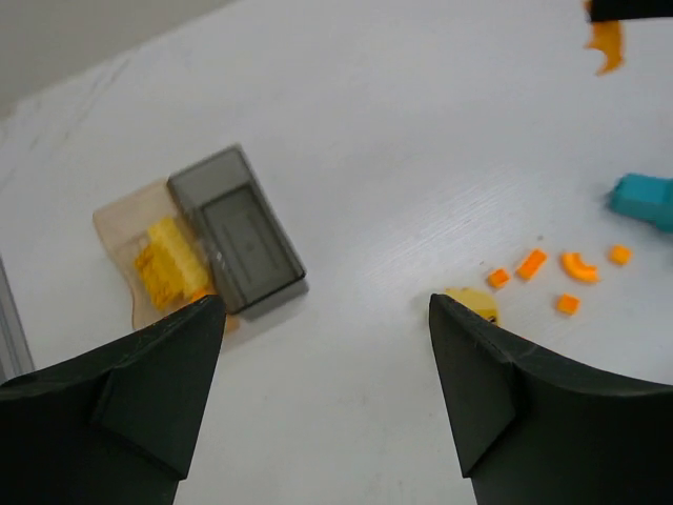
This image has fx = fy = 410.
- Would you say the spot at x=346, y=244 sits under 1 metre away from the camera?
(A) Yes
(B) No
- (A)
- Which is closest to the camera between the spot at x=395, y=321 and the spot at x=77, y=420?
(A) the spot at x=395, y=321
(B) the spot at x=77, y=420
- (B)
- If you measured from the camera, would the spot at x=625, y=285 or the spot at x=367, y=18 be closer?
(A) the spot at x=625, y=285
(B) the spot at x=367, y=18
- (A)
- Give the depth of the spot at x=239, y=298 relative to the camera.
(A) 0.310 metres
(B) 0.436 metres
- (B)
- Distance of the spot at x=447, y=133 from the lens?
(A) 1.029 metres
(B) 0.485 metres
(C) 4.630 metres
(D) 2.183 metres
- (B)
